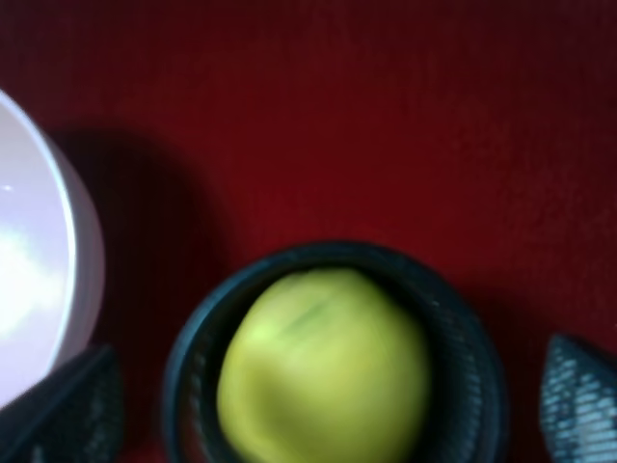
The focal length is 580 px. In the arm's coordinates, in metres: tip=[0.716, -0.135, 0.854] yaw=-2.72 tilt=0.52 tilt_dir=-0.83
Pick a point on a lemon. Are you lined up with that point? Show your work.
Lemon: at (324, 377)
Where the gripper would land: (345, 365)
Offset right in the picture ≈ -0.006 m
Offset up in the picture ≈ -0.003 m
Picture right, in the arm's axes = (cos(yaw), sin(yaw)) = (cos(-2.72), sin(-2.72)) = (-0.912, -0.409)
Picture up, in the arm's axes = (-sin(yaw), cos(yaw)) = (0.409, -0.912)
Move = offset right · picture right + offset up · picture up = -0.006 · (-0.912, -0.409) + (-0.003) · (0.409, -0.912) = (0.004, 0.005) m
Goal = tip + move = (0.716, -0.135) + (0.004, 0.005) = (0.720, -0.130) m
Distance to move = √(0.004² + 0.005²) = 0.006 m
Lined up (within 0.02 m)? 0.006 < 0.02, so yes
